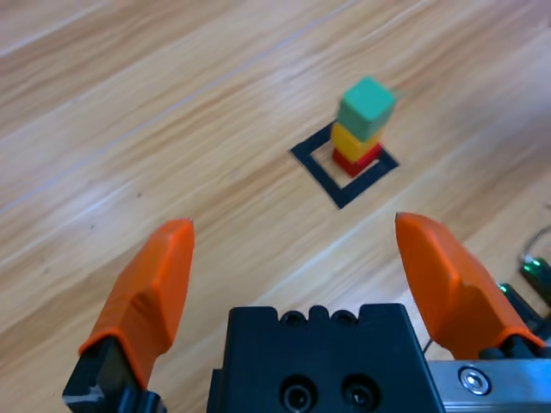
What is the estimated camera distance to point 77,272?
39.8 centimetres

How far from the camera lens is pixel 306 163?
1.436ft

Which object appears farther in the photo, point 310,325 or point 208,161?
point 208,161

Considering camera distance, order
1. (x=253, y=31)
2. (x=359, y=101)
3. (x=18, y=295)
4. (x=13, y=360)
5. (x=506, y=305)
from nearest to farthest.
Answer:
(x=506, y=305) < (x=359, y=101) < (x=13, y=360) < (x=18, y=295) < (x=253, y=31)

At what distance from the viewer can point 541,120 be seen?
17.63 inches

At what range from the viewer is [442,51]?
1.616 feet

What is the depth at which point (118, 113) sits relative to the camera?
18.68 inches

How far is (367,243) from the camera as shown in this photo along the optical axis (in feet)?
1.308

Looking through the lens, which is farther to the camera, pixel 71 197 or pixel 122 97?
pixel 122 97

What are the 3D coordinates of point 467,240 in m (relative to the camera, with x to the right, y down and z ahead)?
(0.227, 0.037, 0.396)

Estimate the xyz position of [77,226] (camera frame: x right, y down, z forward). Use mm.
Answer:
(-246, 22, 418)

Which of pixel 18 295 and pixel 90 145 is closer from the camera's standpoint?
pixel 18 295

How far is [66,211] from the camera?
1.395 ft

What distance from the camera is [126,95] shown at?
1.590 feet

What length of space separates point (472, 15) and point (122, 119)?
545 mm

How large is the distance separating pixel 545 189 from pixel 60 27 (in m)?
0.737

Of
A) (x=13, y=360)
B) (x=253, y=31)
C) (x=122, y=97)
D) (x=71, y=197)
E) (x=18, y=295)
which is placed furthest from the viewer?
(x=253, y=31)

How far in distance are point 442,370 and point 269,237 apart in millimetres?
337

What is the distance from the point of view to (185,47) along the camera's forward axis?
511mm

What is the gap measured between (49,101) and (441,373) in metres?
0.583

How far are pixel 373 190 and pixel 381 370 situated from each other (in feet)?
1.224

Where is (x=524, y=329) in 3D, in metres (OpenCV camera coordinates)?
(0.060, 0.029, 0.080)

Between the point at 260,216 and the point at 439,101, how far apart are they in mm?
294
